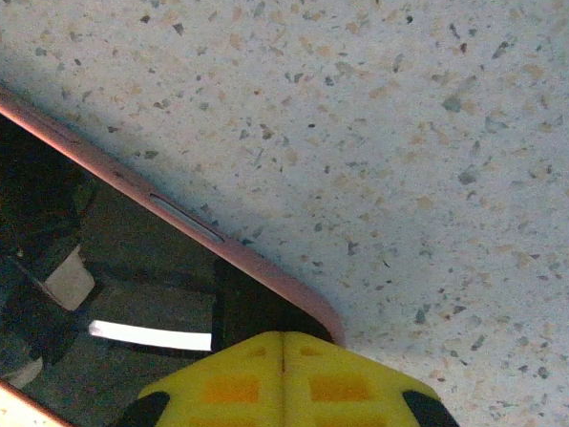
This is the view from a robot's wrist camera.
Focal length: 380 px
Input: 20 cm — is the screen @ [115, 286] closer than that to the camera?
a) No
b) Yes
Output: b
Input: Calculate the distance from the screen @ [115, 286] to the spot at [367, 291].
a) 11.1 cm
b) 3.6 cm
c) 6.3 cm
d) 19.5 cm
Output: c
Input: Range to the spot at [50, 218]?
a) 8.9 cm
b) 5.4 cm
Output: a
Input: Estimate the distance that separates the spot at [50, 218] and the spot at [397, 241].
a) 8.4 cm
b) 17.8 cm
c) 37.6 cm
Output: a
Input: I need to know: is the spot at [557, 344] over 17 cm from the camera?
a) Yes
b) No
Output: b
